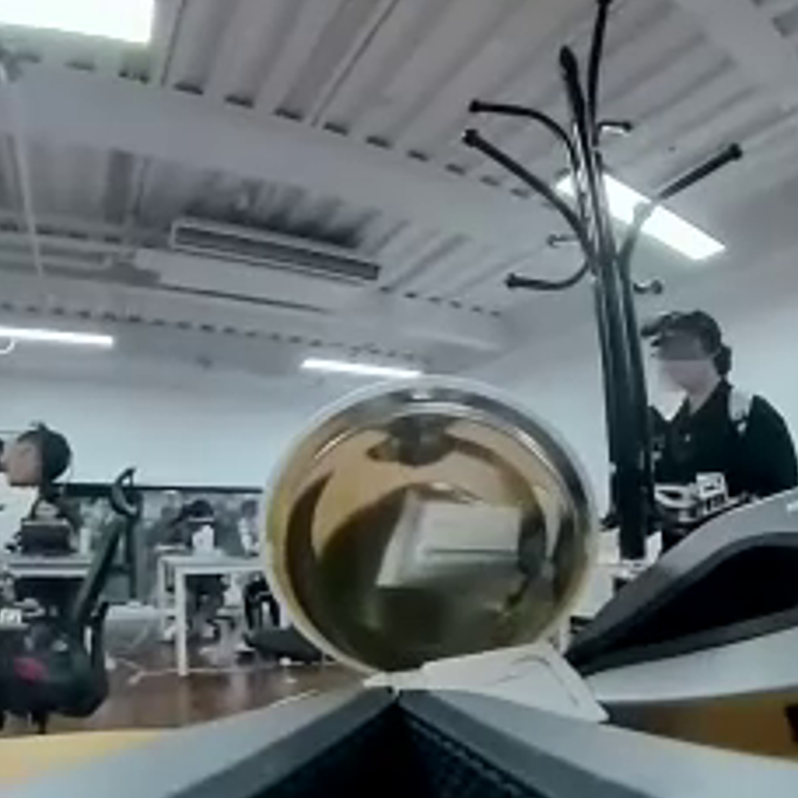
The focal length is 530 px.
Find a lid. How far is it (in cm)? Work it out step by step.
Position in the image: (428, 523)
Endpoints: (266, 555), (587, 486)
Span in pixels = √((587 − 266)² + (555 − 486)²) = 328 px
True span ≈ 12.3 cm
Depth = focal length × true span ÷ span in pixels = 530 × 12.3 ÷ 328 = 19.9 cm
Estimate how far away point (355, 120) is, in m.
2.436
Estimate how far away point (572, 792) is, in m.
0.063
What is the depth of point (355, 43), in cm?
190.3
